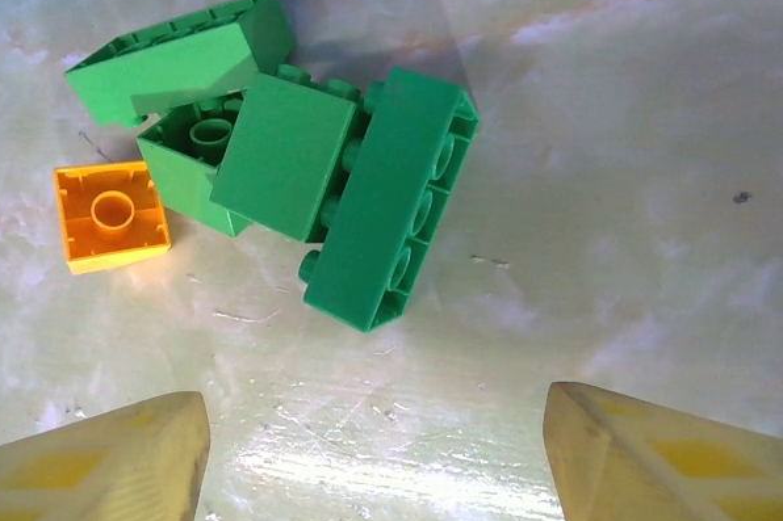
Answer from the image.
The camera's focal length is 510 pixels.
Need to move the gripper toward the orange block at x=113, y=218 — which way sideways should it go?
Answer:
Left.
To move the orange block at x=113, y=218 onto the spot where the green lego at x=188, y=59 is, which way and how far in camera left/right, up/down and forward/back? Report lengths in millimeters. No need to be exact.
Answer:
Right 34mm, then up 46mm, then back 26mm.
